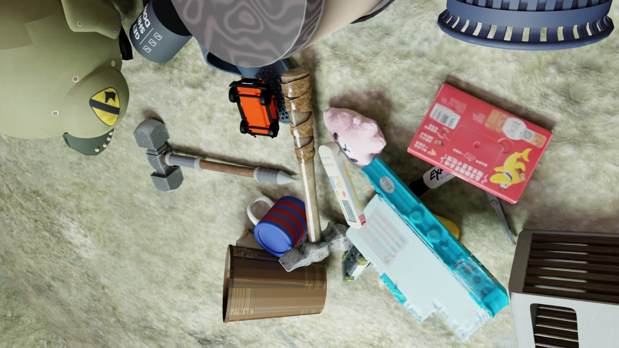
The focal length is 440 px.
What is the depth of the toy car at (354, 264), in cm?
74.5
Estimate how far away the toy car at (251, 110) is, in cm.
58.7
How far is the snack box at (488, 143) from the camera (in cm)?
50.8
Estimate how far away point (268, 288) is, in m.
0.721
